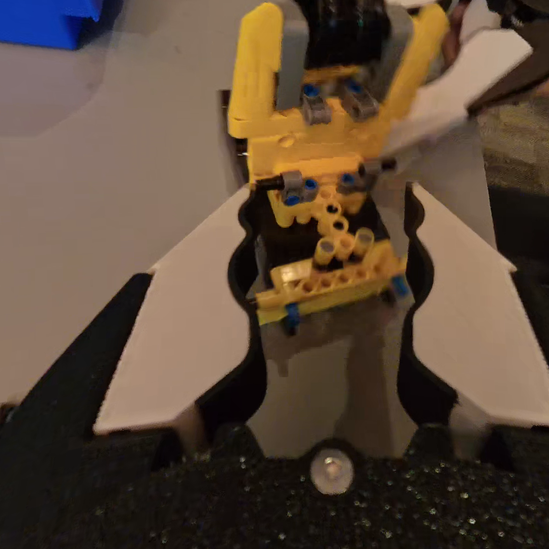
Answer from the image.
Depth-wise, how much farther is point (545, 140) than point (131, 85)? No need to be exact.

102 cm

Between point (131, 85) and point (545, 140), how far is it? No need to be exact.

155 cm

Please tell me the depth of point (202, 339) as seen from the camera. No need to be exact.

8 cm

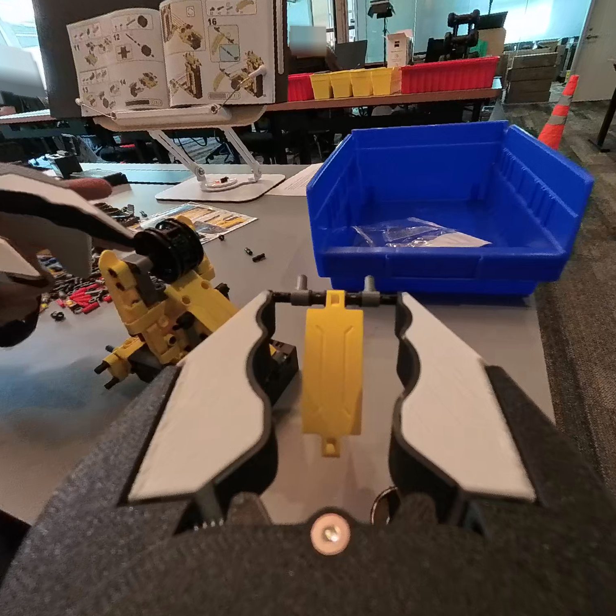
Depth-wise, how much farther is point (152, 198) than point (277, 551)? No need to be exact.

65 cm

Between point (285, 351) and point (176, 515), how far is it? No need to be exact.

18 cm

Please tell me the depth of point (294, 400) as seen from the camera. No need to be exact.

23 cm

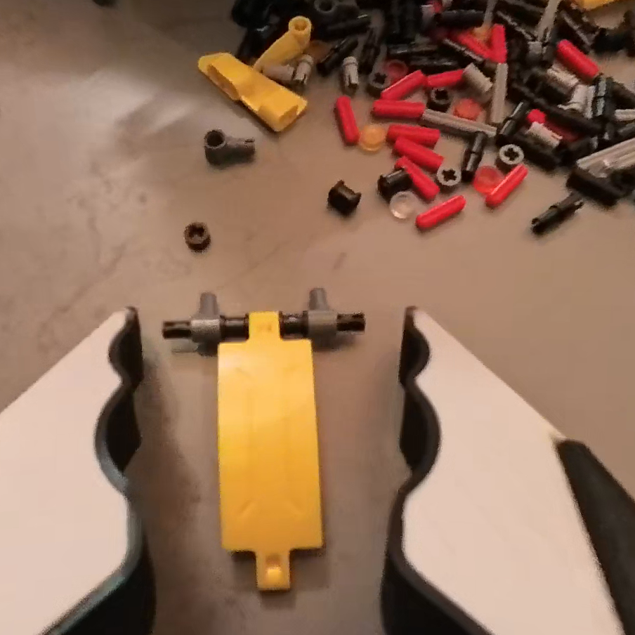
Between point (138, 39) and point (116, 433), how far is it? No need to be exact.

15 cm

Please tell me the depth of point (116, 433) as seen from the camera. No need to be exact.

10 cm

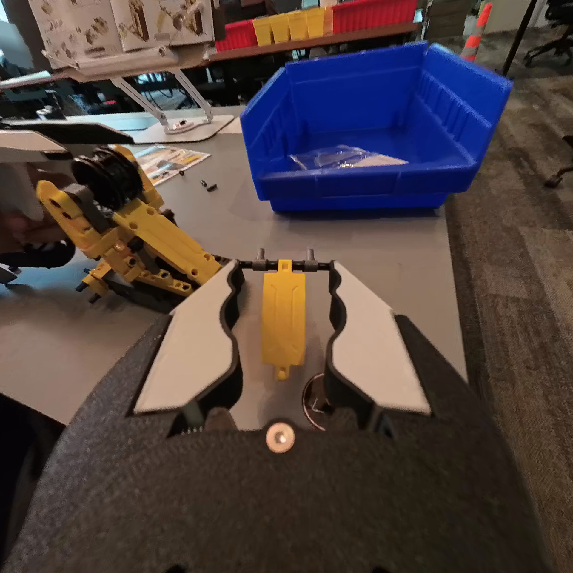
Between point (471, 153) and point (143, 372), how far is it? No need to be exact.

29 cm

Please tell me the depth of point (252, 266) as seen from the camera. No need to be exact.

14 cm

